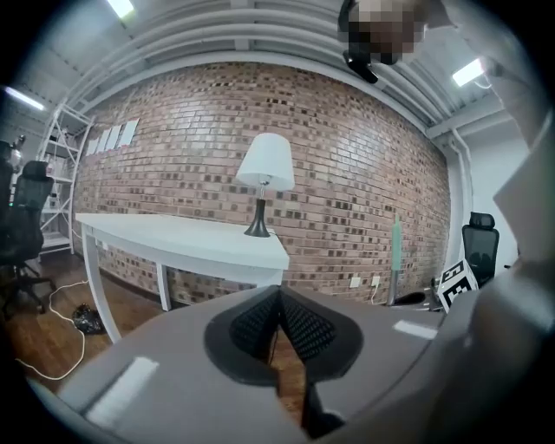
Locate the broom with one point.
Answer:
[396,257]

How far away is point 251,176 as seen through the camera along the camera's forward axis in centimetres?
44.7

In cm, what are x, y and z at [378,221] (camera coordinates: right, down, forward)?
(87.4, 0.1, 95.4)

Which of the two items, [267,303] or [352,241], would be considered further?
[352,241]

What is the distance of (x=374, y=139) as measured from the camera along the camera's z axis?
93.8 cm

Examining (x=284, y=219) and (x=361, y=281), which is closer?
(x=284, y=219)

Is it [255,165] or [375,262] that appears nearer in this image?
[255,165]

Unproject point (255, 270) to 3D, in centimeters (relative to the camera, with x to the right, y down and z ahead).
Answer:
(-4.3, 10.0, 25.3)

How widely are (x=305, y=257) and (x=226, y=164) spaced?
2.775 feet

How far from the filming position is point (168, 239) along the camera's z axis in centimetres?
22.6

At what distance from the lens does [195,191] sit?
79.6 centimetres

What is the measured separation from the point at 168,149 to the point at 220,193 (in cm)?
58.9

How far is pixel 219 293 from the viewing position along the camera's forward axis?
0.828m

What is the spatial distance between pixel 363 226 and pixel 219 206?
1.089 meters

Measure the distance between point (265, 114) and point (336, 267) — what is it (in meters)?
1.287

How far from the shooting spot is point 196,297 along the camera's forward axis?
2.652 feet

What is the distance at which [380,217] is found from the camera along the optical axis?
0.956 m

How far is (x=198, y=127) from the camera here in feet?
2.543
